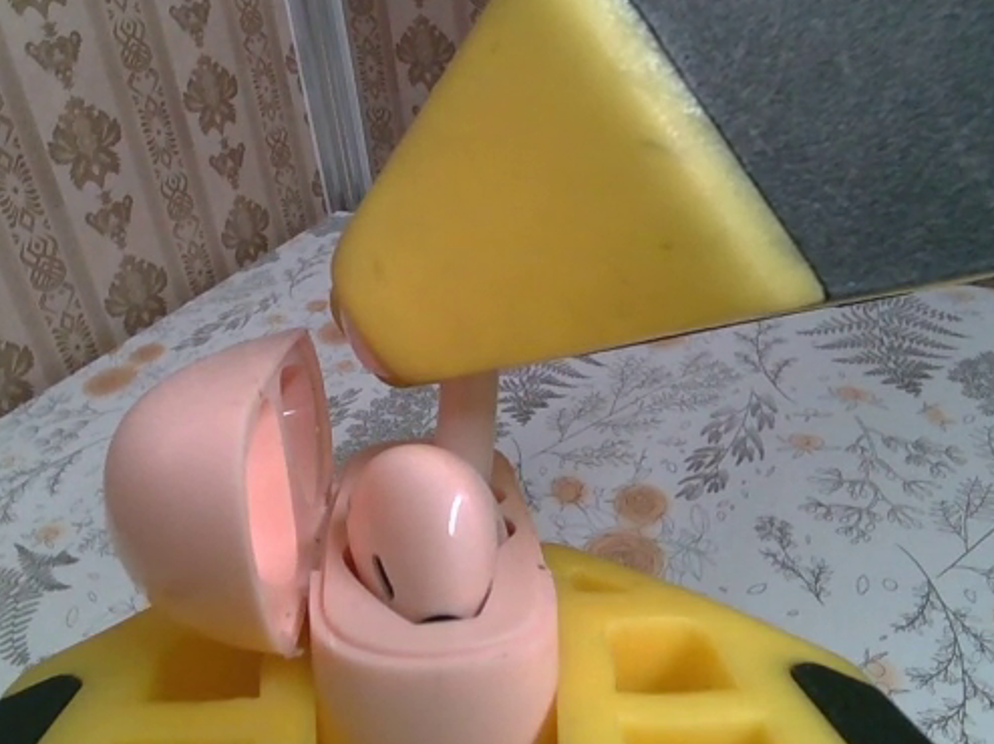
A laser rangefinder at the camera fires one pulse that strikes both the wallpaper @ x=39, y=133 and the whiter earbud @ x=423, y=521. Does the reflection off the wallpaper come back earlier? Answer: No.
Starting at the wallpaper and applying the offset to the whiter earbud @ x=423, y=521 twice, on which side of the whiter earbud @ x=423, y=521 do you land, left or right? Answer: Right.
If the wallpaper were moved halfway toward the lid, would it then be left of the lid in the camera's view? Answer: Yes.
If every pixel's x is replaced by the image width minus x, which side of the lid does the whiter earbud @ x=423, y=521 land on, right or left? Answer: Left.
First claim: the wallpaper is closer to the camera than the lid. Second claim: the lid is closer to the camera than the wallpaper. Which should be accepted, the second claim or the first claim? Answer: The second claim.
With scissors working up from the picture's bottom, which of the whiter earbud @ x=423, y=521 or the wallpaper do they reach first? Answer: The whiter earbud.
